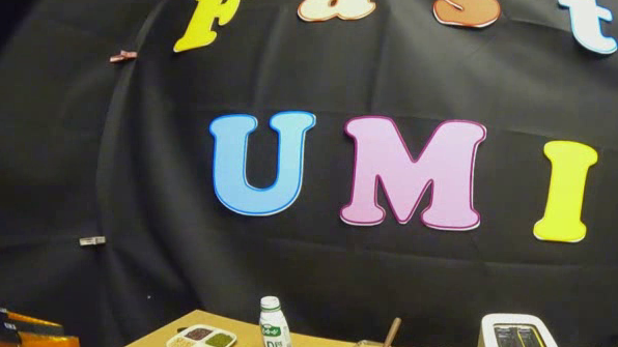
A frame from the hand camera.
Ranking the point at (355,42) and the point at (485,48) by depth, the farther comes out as the point at (355,42).
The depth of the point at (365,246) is 858 millimetres.
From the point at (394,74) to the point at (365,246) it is 542 millimetres.
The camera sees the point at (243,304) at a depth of 982 millimetres.
